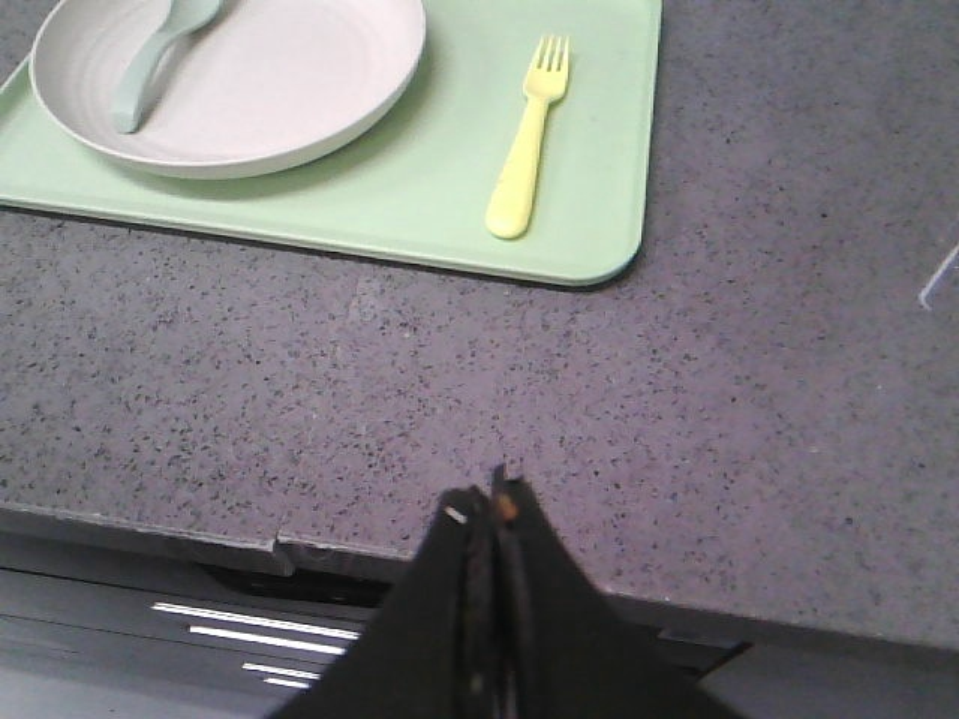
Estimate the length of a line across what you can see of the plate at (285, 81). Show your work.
Real size ≈ 19.8 cm
Edge pixels: (33, 89), (403, 89)
Size in the image = 403 - 33 = 370 px
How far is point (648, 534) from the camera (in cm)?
30.0
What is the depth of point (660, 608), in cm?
28.8
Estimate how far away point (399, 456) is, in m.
0.319
